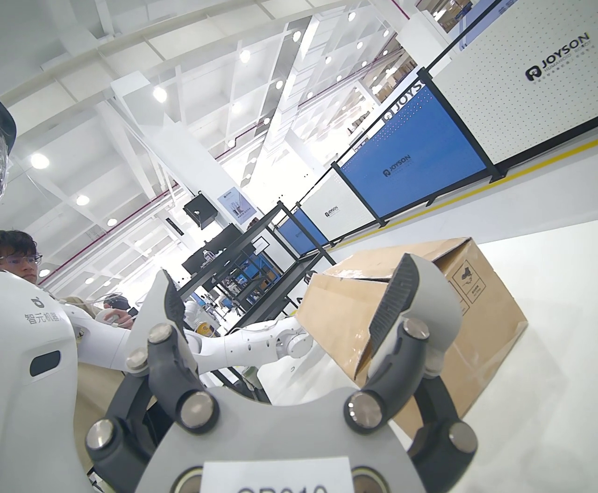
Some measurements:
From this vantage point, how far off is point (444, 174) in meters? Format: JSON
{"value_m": 2.3}
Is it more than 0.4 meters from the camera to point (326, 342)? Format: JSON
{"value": false}
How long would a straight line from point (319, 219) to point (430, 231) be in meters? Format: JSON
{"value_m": 2.4}
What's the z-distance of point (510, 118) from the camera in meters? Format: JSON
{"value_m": 1.6}
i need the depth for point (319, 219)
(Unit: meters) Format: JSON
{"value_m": 4.4}
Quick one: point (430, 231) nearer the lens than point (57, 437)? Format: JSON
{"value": false}
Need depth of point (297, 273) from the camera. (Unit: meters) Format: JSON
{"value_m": 1.3}
